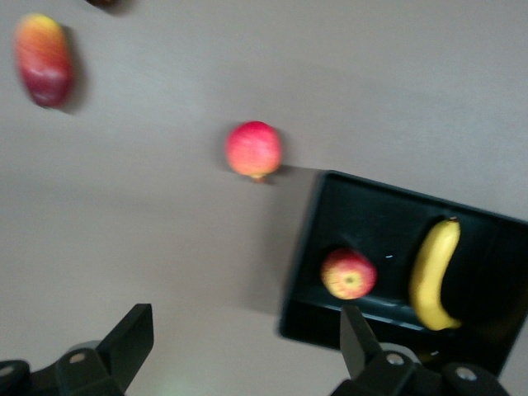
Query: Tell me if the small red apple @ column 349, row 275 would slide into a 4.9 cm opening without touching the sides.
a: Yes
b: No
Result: b
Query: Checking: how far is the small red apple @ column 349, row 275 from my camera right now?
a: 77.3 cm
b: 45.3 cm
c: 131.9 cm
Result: b
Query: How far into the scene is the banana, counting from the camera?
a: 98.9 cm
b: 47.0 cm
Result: b
